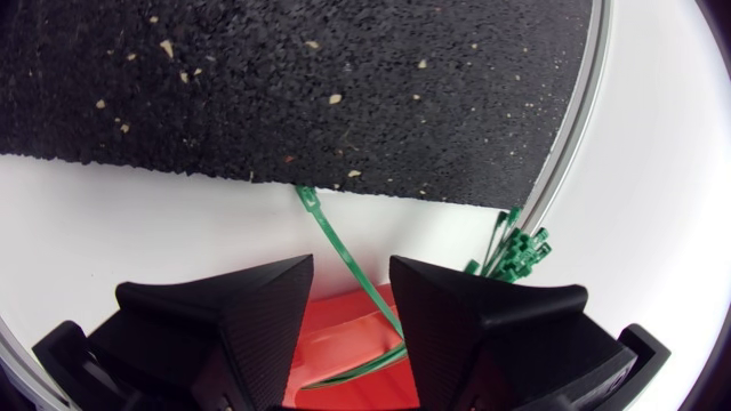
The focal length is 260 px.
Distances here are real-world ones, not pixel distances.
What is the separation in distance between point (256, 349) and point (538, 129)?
0.299 m

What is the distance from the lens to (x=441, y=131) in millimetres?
138

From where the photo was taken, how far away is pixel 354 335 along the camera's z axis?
0.119m

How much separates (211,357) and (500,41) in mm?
198

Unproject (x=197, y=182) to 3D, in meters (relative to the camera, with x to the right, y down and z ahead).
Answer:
(-0.065, -0.004, 0.093)

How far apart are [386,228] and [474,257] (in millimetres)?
232

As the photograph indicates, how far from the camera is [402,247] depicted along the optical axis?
0.201 m

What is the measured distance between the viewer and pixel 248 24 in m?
0.064

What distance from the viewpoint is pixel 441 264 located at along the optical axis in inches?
10.78

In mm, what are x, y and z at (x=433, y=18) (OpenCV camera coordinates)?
(36, -79, 95)

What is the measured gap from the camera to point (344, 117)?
4.04 inches

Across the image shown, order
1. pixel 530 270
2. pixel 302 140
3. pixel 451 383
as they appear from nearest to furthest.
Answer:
pixel 451 383, pixel 302 140, pixel 530 270

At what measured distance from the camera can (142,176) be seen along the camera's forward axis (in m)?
0.077

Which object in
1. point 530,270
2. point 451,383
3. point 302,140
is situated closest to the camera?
point 451,383

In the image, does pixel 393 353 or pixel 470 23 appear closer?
pixel 470 23

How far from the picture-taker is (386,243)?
18.7 cm

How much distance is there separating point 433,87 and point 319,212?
8.5 cm

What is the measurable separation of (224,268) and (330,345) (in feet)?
0.226

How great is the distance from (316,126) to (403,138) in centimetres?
4.8

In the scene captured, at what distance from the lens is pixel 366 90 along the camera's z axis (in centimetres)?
10.0

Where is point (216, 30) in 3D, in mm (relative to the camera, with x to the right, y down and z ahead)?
(-43, -50, 60)

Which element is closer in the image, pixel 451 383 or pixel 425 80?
pixel 451 383

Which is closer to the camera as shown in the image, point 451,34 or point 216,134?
point 216,134
